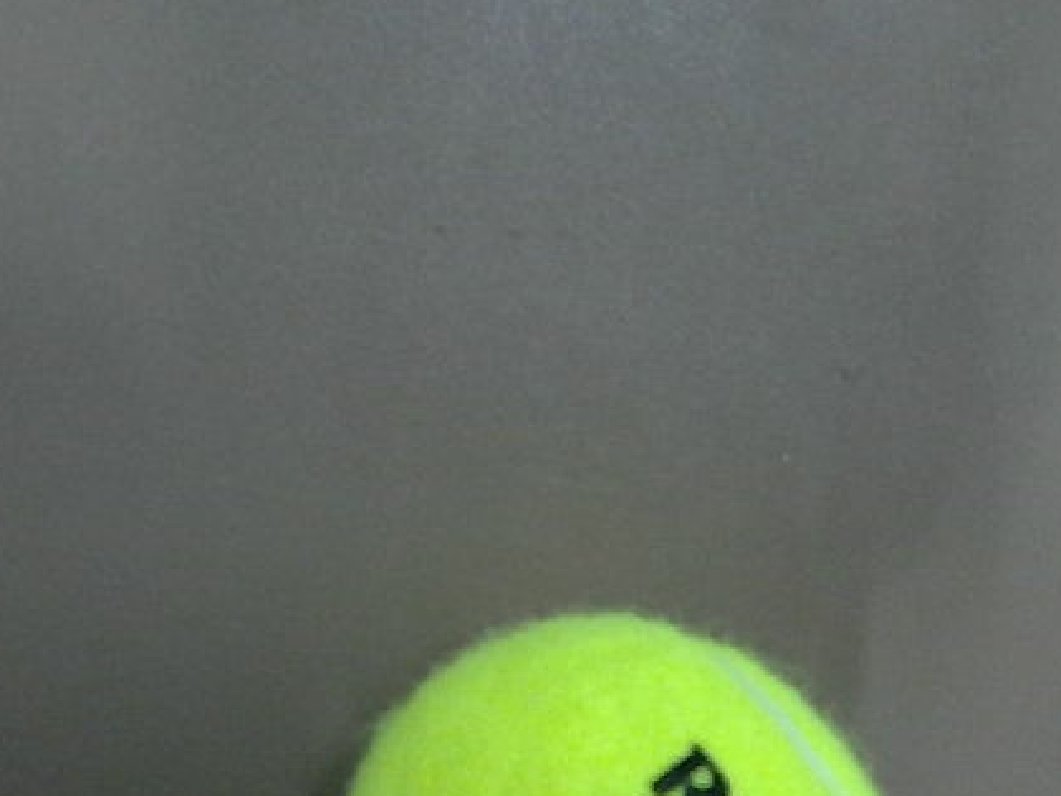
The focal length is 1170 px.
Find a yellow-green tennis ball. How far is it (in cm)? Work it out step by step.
Pixel: (597, 751)
Edge pixels: (370, 753), (850, 753)
Span in the image = 850 - 370 = 480 px
Actual span ≈ 5.4 cm
Distance from the camera = focal length * actual span / span in the image = 1170 * 5.4 / 480 = 13.2 cm
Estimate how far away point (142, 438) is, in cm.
16.7
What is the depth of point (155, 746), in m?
0.167
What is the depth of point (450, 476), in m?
0.172
